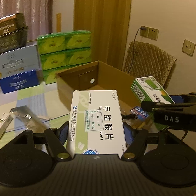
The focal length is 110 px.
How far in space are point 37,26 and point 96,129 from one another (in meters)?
1.477

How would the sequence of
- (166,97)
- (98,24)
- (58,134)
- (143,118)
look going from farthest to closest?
1. (98,24)
2. (143,118)
3. (166,97)
4. (58,134)

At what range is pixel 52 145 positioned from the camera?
70 mm

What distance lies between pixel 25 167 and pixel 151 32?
922 millimetres

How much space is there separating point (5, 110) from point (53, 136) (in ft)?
1.531

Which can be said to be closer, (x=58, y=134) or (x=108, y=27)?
(x=58, y=134)

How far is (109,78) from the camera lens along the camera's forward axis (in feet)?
1.572

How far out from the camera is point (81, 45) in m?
0.503

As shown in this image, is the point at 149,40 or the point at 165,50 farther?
the point at 149,40

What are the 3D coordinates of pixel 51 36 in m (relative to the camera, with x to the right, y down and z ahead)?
(-0.206, -0.276, 0.417)

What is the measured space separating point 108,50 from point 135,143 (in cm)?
90.3

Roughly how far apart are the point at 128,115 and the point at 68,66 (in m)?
0.374

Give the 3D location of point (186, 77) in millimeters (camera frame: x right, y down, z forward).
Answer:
(580, -132, 555)

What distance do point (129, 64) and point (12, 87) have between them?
0.852m

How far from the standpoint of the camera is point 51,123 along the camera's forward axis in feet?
1.169

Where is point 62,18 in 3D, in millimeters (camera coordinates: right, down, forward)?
(-310, -686, 766)

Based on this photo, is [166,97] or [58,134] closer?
[58,134]

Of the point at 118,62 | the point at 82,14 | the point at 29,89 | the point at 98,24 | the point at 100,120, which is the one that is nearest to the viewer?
the point at 100,120

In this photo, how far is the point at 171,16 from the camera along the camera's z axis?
1.535ft

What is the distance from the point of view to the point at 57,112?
1.313 feet

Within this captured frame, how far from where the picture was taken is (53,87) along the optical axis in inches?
20.64

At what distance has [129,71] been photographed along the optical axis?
35.47 inches

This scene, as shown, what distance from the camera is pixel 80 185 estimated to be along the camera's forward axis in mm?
39
